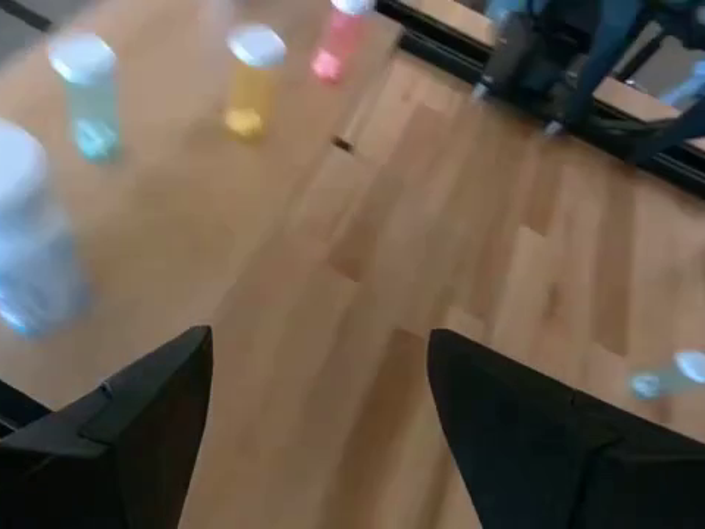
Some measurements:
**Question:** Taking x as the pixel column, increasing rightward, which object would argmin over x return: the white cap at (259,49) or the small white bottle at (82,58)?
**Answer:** The small white bottle.

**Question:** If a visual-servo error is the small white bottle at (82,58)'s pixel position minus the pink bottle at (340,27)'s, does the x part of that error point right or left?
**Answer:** Left.

